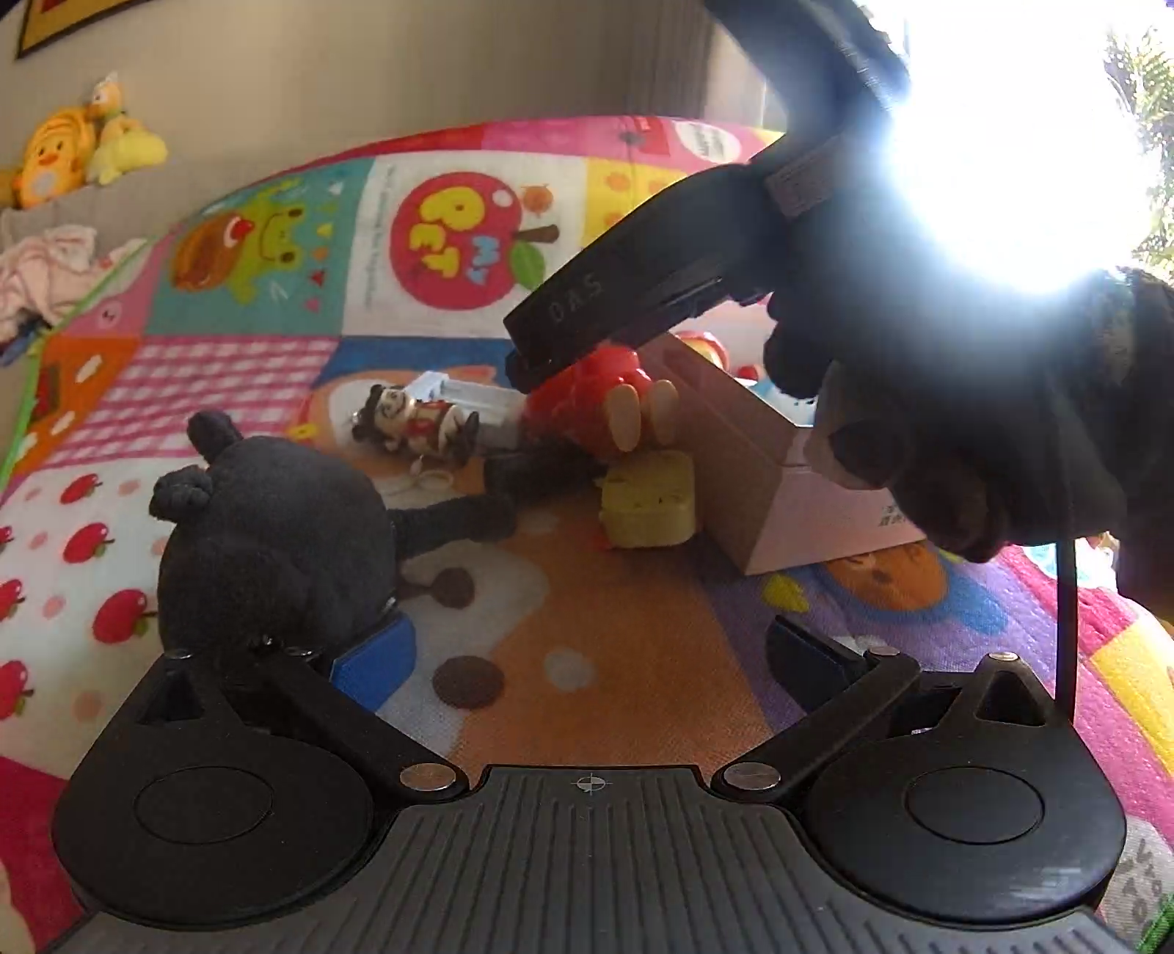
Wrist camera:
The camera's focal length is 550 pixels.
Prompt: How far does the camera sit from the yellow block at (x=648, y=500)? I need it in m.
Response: 0.215

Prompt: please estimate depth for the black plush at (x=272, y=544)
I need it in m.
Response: 0.120

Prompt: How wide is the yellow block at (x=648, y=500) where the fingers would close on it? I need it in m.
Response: 0.038

